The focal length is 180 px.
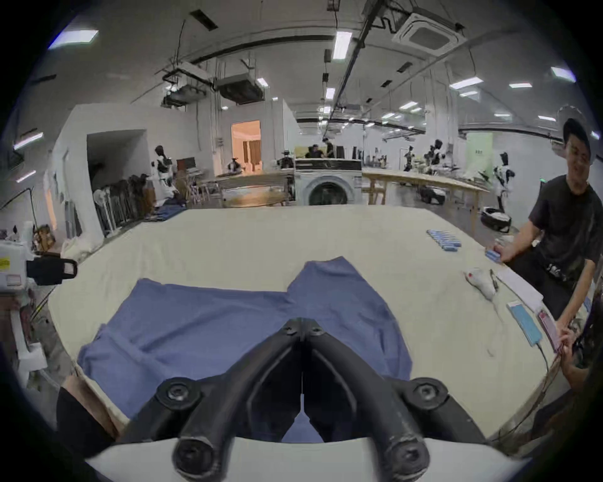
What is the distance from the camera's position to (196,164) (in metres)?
5.157

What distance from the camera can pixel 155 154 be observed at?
3.425 meters

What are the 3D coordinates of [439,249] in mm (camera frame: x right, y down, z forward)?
(517, 29, 538)

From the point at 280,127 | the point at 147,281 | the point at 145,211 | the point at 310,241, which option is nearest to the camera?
the point at 147,281

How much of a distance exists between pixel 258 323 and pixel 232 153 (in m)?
6.920

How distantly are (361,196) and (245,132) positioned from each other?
5.965m

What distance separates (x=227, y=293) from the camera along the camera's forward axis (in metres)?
0.367

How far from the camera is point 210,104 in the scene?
14.120 feet

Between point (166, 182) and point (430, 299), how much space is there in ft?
14.267

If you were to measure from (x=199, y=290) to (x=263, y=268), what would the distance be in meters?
0.179

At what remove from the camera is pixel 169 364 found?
196mm

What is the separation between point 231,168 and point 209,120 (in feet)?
10.621

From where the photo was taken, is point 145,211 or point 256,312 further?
point 145,211

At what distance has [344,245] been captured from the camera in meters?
0.591

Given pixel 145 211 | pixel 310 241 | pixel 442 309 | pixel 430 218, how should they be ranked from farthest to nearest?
pixel 145 211
pixel 430 218
pixel 310 241
pixel 442 309

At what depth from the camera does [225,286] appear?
0.402 m

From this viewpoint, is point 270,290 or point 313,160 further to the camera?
point 313,160

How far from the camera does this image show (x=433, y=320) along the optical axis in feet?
0.910

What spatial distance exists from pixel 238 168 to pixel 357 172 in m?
2.934

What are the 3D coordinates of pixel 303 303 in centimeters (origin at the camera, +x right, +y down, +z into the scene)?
(0.4, 12.5, 34.2)

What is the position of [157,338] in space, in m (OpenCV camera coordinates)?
(-0.277, 0.187, 0.237)

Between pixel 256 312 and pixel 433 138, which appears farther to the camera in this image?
pixel 433 138

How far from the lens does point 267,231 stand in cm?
71.5
